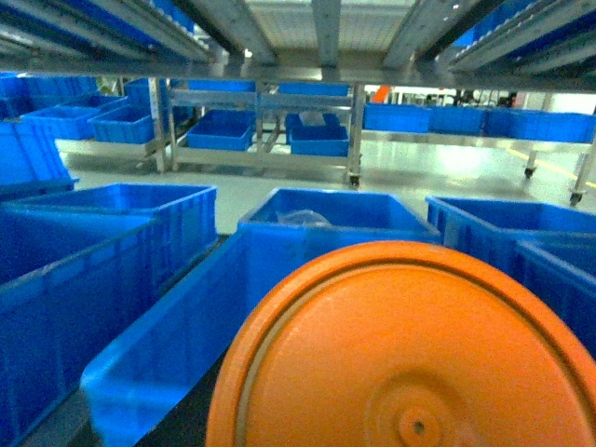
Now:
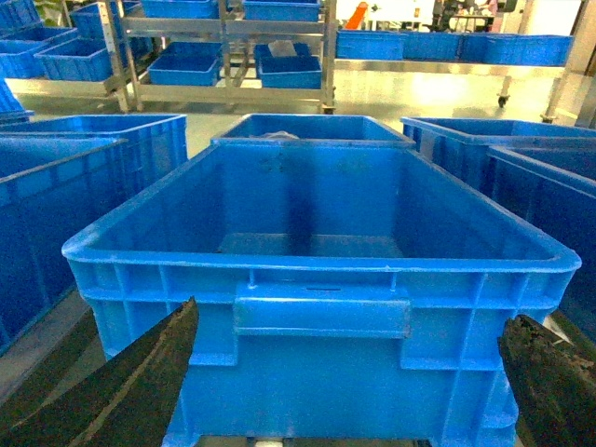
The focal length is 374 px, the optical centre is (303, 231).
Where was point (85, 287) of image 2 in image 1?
[99, 415]
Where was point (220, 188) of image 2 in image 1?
[243, 272]
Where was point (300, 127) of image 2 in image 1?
[326, 203]
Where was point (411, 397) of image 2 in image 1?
out of view
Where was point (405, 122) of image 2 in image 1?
[430, 202]
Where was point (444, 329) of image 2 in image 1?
out of view
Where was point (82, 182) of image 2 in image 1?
[112, 264]
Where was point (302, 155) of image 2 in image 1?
[326, 242]
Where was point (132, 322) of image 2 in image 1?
out of view
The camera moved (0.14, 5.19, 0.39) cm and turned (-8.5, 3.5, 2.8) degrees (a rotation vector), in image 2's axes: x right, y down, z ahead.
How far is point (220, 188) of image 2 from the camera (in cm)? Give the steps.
Match in image 1: (243, 272)
Lens distortion: small
With the camera's turn undone = (243, 272) rotated by (8.5, -3.5, -2.8) degrees = (220, 220)
Parallax in y = 220 - 188 = 32 px
Pixels from centre = 220 - 231 = -11 px
Depth = (focal length * move down - pixels from centre * move ahead) / parallax = (374 * 5.19 - (-11) * 0.39) / 32 = (1941.06 - (-4.29)) / 32 = 1945.35 / 32 = 60.8 cm
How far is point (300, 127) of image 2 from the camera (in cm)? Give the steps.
Match in image 1: (326, 203)
Lens distortion: small
With the camera's turn undone = (326, 203) rotated by (8.5, -3.5, -2.8) degrees = (301, 146)
Parallax in y = 146 - 127 = 19 px
Pixels from centre = 146 - 231 = -85 px
Depth = (focal length * move down - pixels from centre * move ahead) / parallax = (374 * 5.19 - (-85) * 0.39) / 19 = (1941.06 - (-33.15)) / 19 = 1974.21 / 19 = 103.9 cm
